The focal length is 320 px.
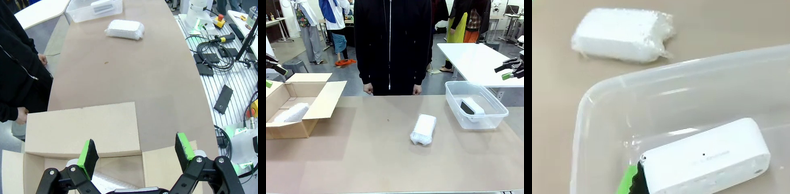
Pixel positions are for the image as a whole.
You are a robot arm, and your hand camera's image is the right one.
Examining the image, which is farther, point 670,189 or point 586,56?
point 586,56

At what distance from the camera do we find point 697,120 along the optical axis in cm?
41.7

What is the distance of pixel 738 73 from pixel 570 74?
30.6 centimetres

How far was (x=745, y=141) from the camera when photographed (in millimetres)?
318

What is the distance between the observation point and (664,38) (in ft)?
1.727

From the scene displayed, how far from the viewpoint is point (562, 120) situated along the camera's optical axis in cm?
48.8

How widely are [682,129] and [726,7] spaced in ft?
0.853

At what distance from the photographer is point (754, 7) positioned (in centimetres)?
53.9

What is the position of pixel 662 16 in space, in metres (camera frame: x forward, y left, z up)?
(0.506, 0.000, 0.131)

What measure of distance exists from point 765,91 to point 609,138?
20.7 cm

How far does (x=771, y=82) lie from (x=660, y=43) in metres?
0.196

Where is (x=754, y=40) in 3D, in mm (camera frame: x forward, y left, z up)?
(492, -150, 91)

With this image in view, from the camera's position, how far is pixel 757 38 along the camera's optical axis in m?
0.492

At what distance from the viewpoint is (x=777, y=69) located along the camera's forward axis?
358 mm

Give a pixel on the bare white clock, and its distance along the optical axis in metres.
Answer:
[705,161], 0.315 metres

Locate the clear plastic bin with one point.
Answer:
(725,61)

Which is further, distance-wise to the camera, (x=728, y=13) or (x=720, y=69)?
(x=728, y=13)

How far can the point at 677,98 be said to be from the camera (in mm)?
391

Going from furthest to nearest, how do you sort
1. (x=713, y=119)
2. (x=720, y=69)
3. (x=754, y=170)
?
(x=713, y=119), (x=720, y=69), (x=754, y=170)
